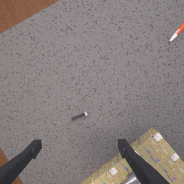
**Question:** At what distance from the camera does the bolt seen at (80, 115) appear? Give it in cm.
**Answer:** The bolt seen at (80, 115) sits about 31.8 centimetres away.

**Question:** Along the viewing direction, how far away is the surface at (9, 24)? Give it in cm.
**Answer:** The camera is 107.3 centimetres from the surface at (9, 24).

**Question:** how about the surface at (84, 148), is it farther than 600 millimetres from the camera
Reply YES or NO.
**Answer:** NO.

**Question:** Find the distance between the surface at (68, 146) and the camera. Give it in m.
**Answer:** 0.333 metres, roughly.

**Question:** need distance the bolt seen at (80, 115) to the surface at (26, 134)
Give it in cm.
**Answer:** Around 12.9 centimetres, point to point.

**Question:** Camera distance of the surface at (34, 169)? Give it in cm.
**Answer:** Its depth is about 33.6 centimetres.

